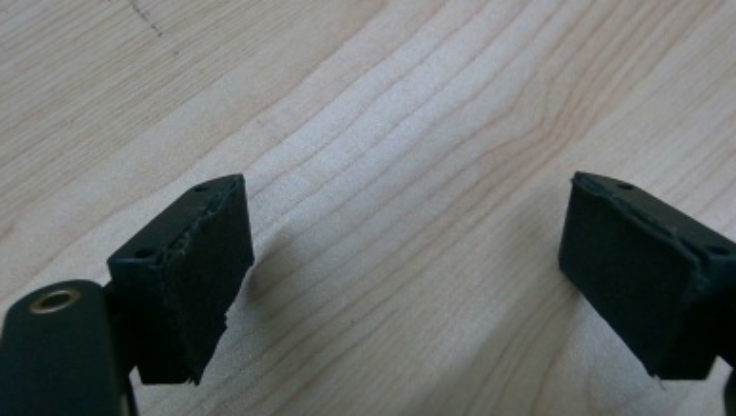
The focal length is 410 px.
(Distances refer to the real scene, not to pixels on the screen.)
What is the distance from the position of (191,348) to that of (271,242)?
41 millimetres

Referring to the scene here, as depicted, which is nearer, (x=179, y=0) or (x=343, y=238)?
(x=343, y=238)

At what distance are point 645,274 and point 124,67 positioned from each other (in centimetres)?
14.7

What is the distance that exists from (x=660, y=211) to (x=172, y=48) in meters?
0.14

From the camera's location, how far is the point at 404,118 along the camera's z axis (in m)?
0.12

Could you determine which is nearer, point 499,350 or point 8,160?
point 499,350

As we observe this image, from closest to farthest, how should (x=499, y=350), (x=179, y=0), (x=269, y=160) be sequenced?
(x=499, y=350) < (x=269, y=160) < (x=179, y=0)

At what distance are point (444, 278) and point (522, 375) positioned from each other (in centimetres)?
2.7

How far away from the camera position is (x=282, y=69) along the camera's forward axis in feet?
0.41

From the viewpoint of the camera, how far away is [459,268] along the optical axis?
0.331ft

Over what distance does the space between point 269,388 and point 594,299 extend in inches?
2.87

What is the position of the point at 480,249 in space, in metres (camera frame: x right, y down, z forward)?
(0.028, 0.010, 0.102)

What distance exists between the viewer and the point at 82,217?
0.369ft

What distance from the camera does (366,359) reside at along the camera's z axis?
9.5 cm

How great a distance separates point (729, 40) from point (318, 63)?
0.12 m

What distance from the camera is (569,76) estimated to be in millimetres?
118

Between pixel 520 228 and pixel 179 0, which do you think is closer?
pixel 520 228

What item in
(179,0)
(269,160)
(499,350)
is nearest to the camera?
(499,350)

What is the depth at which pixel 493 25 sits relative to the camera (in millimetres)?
126

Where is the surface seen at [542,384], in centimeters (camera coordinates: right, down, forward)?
(3.9, 3.9, 9.0)

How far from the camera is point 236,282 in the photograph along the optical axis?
8.6 cm

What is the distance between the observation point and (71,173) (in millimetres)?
117

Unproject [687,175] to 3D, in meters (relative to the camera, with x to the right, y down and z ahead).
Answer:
(0.084, -0.009, 0.106)
